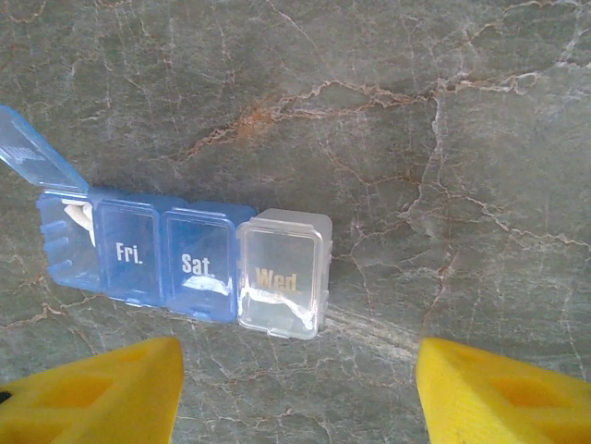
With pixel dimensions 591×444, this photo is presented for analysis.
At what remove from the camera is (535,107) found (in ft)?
0.34

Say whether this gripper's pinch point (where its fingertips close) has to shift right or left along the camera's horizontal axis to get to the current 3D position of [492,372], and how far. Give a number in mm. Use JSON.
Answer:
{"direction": "right", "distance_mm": 38}

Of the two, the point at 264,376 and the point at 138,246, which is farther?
the point at 264,376

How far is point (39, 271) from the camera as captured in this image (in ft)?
0.59

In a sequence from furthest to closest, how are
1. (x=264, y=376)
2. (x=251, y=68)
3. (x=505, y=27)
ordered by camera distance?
(x=264, y=376) > (x=251, y=68) > (x=505, y=27)

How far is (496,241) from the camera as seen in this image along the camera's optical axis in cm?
11.7

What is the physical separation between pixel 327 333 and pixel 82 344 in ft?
0.43

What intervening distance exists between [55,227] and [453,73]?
0.509 feet

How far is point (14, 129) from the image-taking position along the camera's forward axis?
108 millimetres

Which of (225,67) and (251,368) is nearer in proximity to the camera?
(225,67)

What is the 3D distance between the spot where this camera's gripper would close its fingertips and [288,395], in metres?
0.07

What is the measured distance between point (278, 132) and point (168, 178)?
0.05m

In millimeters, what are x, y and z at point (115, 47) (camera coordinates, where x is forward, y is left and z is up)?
(136, 70, 65)

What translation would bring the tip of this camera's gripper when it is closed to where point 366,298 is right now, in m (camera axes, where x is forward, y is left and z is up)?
(0.041, -0.025, 0.006)

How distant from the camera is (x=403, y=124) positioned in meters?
0.12

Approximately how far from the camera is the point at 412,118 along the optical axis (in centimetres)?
11.4

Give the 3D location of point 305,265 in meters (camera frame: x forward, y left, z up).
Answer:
(0.113, -0.002, -0.015)

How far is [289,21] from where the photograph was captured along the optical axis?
0.12m

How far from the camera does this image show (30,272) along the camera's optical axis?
182 mm

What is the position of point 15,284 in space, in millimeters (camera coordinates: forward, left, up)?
(188, 149, -34)

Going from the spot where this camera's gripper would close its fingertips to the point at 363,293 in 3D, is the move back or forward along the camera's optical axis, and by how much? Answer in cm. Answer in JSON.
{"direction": "forward", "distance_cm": 4.1}

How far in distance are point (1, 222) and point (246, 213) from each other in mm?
140

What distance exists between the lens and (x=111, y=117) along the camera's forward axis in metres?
0.14

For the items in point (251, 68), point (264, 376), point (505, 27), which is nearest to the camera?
point (505, 27)

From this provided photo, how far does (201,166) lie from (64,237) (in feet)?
0.21

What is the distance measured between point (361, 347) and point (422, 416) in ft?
0.12

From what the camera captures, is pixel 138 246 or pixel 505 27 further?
pixel 138 246
